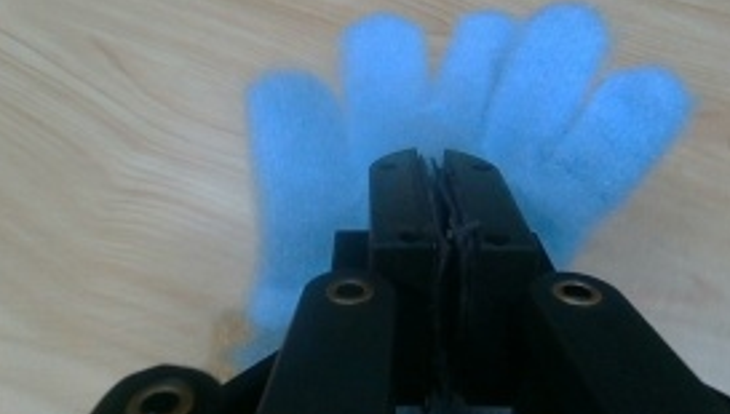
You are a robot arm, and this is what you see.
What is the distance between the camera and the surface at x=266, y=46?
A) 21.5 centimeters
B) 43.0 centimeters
A
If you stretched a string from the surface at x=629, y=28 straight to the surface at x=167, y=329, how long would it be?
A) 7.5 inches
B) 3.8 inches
A
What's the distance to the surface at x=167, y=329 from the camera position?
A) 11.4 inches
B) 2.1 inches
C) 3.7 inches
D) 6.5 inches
D
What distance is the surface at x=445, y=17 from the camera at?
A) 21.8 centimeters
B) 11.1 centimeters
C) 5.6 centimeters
A
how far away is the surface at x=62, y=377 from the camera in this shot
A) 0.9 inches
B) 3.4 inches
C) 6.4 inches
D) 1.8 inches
C
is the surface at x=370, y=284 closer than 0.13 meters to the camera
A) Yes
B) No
A
